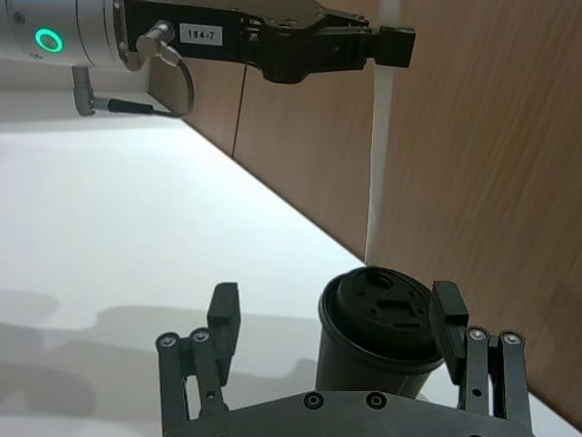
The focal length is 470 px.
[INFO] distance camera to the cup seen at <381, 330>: 280 mm
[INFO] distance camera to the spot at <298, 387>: 369 mm
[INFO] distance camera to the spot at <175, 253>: 499 mm
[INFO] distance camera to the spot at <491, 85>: 391 mm
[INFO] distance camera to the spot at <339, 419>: 115 mm
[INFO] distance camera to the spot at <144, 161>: 685 mm
